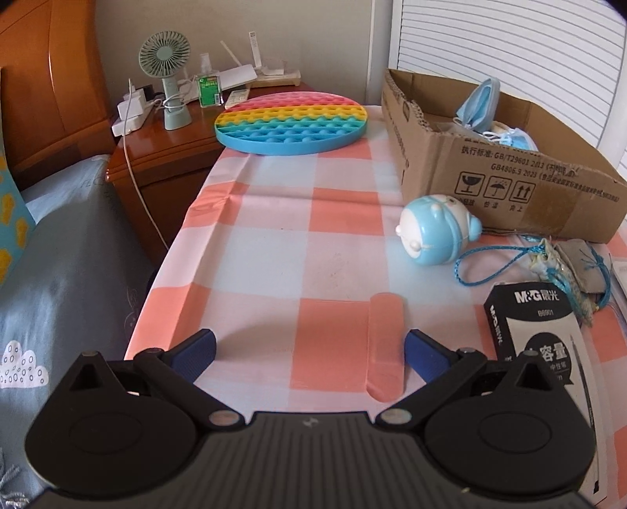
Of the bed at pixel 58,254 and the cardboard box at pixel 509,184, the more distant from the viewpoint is the bed.
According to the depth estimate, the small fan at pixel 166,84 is 444 mm from the camera.
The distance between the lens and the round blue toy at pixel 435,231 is 159 mm.
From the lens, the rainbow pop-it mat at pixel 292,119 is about 324 mm away.
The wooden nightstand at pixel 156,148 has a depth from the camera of 446 mm.
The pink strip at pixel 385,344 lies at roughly 152 mm from the camera.
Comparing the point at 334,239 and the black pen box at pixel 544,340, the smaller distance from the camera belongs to the black pen box at pixel 544,340.
